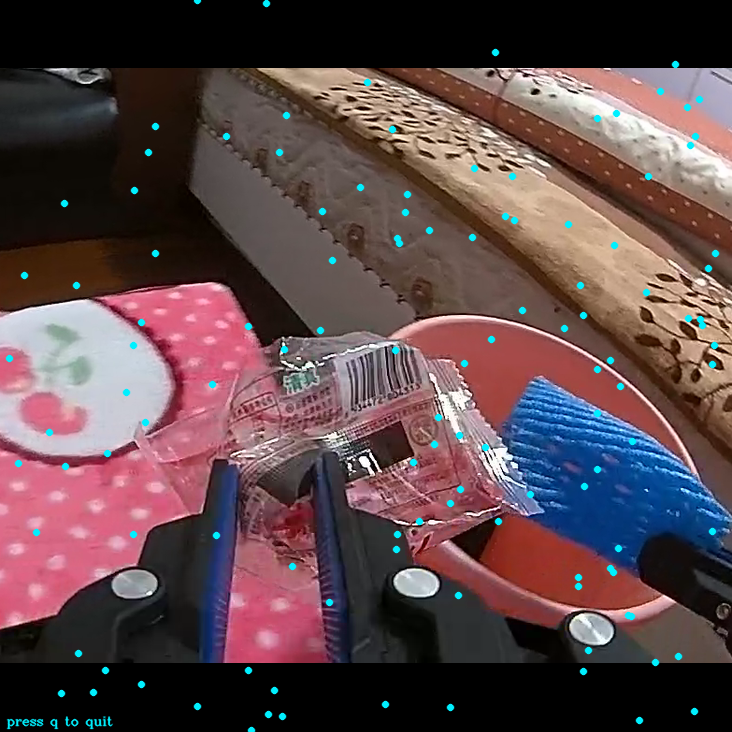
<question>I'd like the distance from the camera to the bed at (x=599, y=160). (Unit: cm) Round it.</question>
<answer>76</answer>
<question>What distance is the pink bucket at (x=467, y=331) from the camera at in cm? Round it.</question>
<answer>37</answer>
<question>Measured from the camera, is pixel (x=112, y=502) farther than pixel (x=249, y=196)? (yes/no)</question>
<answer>no</answer>
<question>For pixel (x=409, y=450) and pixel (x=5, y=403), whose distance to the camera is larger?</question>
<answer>pixel (x=5, y=403)</answer>
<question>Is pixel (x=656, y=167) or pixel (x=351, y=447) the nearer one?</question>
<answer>pixel (x=351, y=447)</answer>
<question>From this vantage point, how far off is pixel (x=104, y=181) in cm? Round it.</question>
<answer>109</answer>
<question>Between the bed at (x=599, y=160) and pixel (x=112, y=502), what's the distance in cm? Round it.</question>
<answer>78</answer>
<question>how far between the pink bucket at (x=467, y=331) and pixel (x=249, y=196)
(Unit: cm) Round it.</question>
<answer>82</answer>
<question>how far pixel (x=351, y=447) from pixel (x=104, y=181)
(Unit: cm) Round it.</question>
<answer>117</answer>
